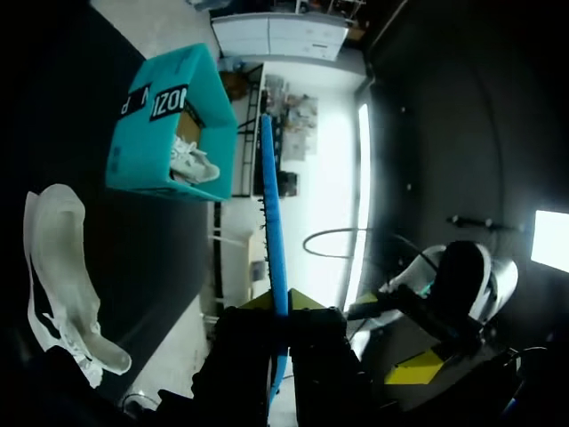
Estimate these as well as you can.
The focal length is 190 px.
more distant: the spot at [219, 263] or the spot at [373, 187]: The spot at [219, 263].
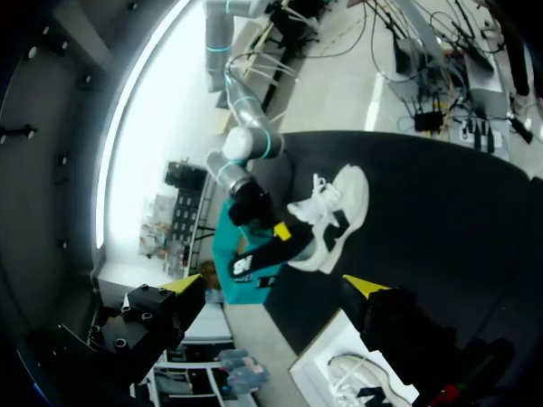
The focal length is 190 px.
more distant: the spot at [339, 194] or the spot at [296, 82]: The spot at [296, 82].
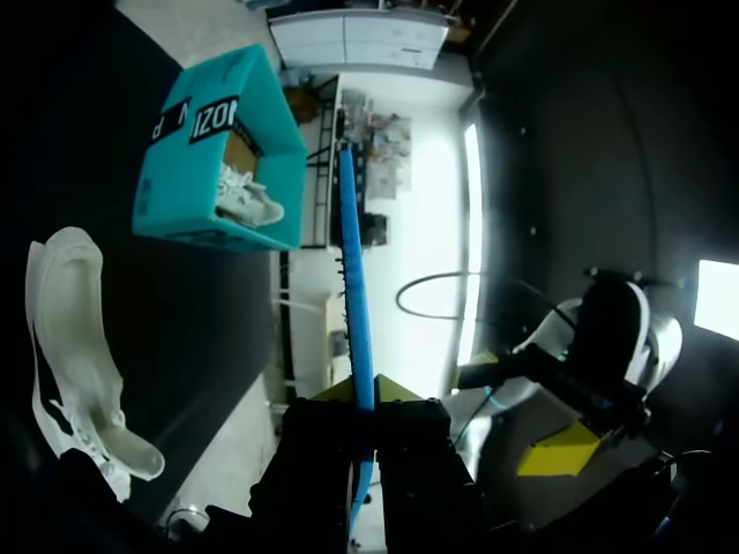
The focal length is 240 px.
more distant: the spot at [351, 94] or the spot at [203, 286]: The spot at [351, 94].
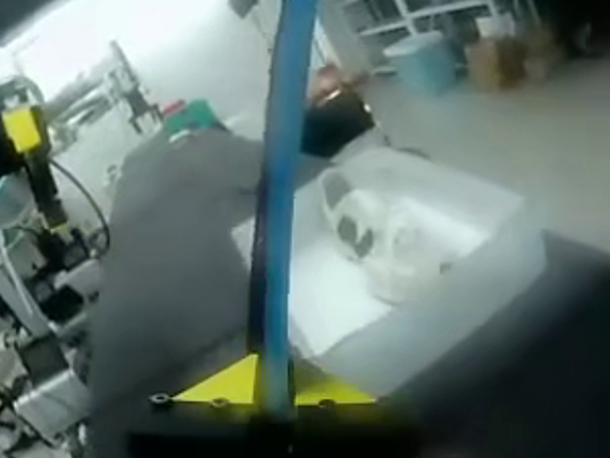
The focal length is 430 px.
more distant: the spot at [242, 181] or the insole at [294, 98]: The spot at [242, 181].
